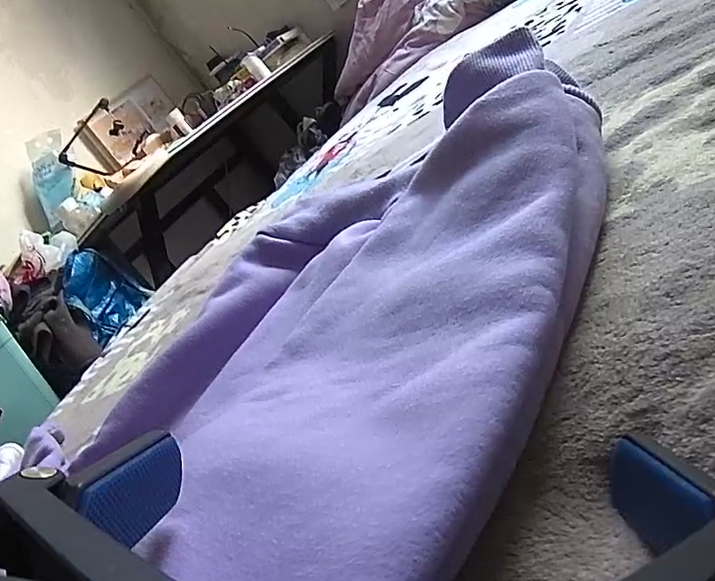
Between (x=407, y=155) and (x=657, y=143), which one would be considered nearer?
(x=657, y=143)

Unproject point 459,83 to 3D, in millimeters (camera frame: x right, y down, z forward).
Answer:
(48, -99, 304)

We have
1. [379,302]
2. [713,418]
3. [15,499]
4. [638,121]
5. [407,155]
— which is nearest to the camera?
[15,499]

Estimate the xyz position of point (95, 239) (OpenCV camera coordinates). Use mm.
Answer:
(-662, -127, 1578)

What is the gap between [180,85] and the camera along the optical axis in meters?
2.321

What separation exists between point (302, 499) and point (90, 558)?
82mm

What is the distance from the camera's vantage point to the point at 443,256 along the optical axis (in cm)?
22.6

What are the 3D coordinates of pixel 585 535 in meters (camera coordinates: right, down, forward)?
(0.046, 0.051, 0.124)

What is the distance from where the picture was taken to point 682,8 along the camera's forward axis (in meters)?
0.369

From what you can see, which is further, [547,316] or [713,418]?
[547,316]

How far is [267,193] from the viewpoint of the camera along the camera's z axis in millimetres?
2405

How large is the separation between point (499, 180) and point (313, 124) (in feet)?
5.786

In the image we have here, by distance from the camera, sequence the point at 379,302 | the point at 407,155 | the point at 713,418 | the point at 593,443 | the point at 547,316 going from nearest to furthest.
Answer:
the point at 713,418, the point at 593,443, the point at 547,316, the point at 379,302, the point at 407,155

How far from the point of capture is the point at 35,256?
4.820 feet

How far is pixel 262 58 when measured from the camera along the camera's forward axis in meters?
1.890

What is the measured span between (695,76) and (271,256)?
0.267 meters

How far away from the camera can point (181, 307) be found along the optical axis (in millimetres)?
730

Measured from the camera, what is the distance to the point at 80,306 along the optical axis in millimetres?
1412

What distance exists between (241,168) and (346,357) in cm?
226.0

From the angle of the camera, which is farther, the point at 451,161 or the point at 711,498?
the point at 451,161

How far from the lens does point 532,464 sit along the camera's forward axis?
0.154 m

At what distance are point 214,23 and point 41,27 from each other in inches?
24.83

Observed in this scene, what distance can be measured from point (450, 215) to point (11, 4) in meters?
2.332
